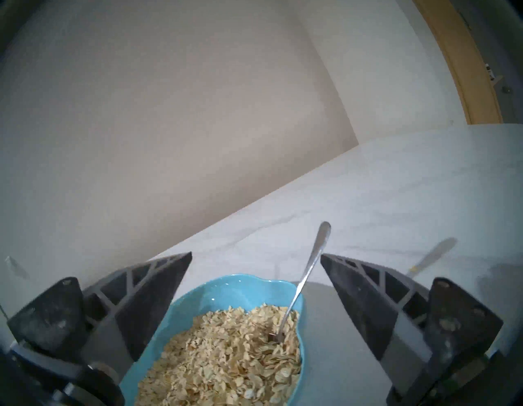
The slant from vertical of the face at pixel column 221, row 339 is 81 deg.
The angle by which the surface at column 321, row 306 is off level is 0 deg.
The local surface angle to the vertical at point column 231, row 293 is 25 deg.
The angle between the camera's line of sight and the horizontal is 13 deg.
